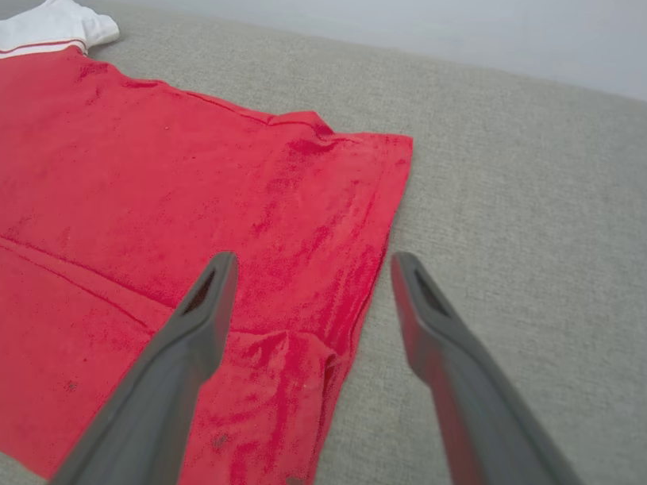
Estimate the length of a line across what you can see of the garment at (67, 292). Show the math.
Physical size: about 25.3 cm
Edge pixels: (2, 450), (156, 80)
Size in the image = sqrt((156 - 2)^2 + (450 - 80)^2) = 401 px
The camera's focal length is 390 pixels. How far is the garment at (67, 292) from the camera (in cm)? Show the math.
Distance = focal length * physical size / size in the image = 390 * 25.3 / 401 = 24.6 cm
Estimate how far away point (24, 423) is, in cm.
17.3
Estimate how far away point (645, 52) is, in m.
0.426
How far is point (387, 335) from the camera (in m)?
0.195
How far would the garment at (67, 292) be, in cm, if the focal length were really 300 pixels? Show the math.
Distance = focal length * physical size / size in the image = 300 * 25.3 / 401 = 18.9 cm
